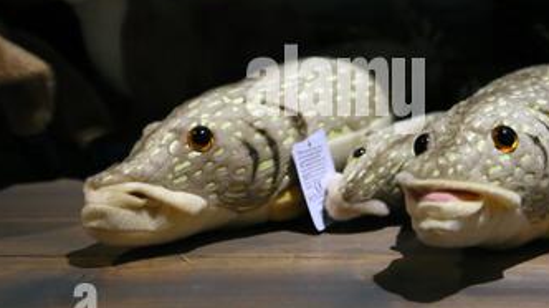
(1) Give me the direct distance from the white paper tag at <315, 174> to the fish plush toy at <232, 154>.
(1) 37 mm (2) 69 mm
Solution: (2) 69 mm
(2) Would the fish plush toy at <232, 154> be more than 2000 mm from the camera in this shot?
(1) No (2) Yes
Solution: (1) No
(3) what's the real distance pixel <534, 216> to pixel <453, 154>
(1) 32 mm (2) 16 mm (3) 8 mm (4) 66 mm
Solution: (4) 66 mm
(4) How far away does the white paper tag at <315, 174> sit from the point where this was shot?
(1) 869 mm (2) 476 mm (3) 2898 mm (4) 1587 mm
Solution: (1) 869 mm
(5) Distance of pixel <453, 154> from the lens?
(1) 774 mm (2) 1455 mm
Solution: (1) 774 mm
